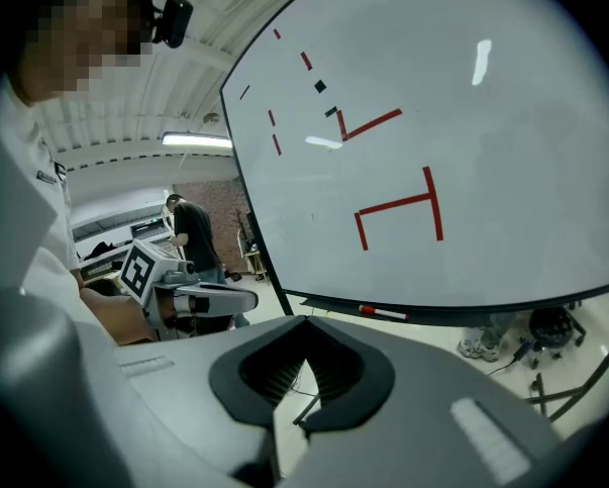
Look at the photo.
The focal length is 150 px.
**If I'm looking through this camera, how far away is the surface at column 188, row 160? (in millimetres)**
It's 2427 mm away.

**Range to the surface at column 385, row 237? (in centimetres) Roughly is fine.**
27 cm from the camera.

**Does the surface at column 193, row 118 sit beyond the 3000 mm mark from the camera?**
no

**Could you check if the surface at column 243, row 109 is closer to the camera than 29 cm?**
no

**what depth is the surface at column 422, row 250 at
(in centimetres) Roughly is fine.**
23 cm or so.

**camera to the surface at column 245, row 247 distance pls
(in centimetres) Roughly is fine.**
The depth is 355 cm.

